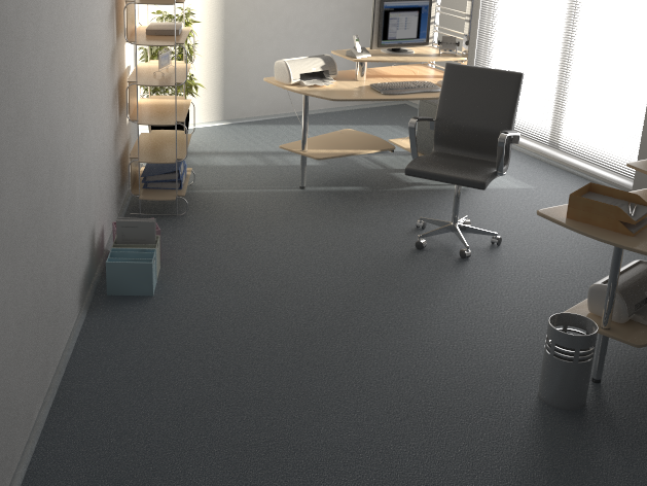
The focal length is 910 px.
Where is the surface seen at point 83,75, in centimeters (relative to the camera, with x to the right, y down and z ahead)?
(-121, -84, 451)

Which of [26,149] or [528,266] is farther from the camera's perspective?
[528,266]

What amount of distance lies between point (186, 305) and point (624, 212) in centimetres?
222

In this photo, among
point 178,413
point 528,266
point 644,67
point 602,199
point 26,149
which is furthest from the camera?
point 644,67

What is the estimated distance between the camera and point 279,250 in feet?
18.0

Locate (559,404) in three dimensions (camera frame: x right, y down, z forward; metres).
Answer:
(1.03, 0.70, 4.08)

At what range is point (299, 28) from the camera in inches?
313

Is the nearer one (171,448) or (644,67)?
(171,448)

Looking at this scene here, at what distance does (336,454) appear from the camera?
3.70 m

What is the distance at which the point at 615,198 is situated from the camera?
4.24 m

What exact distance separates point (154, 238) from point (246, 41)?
10.5 ft

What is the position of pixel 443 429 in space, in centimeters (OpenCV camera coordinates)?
(50, 78, 390)

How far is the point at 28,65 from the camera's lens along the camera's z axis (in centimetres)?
341

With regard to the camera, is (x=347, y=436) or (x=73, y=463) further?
(x=347, y=436)

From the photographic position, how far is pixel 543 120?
24.2 ft

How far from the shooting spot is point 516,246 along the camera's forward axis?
5.72 metres

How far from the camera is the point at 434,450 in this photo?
12.3ft

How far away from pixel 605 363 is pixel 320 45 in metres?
4.56

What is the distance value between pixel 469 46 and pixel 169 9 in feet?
8.07

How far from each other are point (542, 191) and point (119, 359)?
3626mm

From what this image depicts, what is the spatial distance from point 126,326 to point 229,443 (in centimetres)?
109

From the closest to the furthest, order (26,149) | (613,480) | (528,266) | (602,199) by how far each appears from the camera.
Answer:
(26,149)
(613,480)
(602,199)
(528,266)

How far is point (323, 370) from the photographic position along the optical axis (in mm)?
4272
